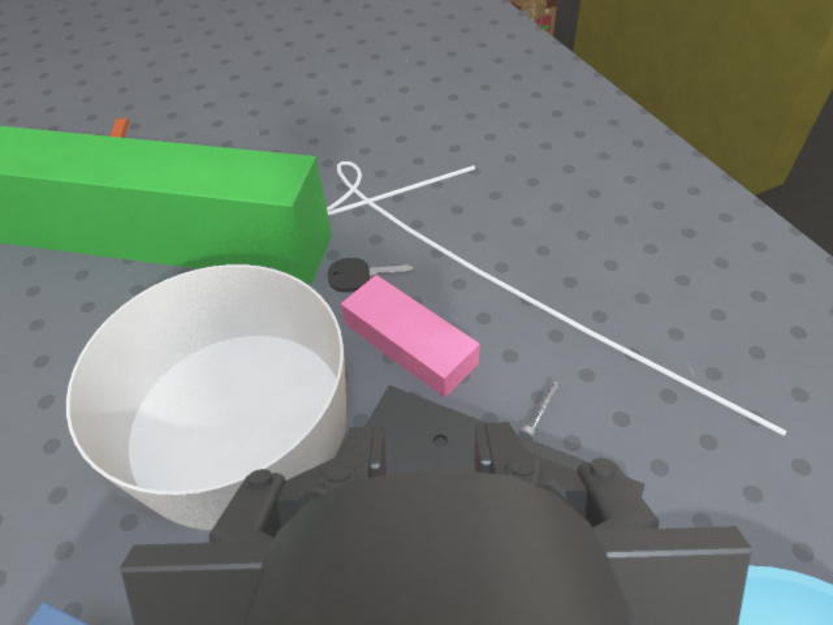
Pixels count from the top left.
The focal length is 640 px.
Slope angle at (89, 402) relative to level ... 85°
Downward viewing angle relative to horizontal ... 51°
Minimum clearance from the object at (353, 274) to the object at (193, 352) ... 1.8in
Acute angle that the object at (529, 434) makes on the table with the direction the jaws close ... 57°
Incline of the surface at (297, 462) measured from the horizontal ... 85°
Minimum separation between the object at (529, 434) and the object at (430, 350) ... 1.6in
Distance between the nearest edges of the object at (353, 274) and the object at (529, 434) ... 4.7in
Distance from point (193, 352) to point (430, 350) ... 5.7in
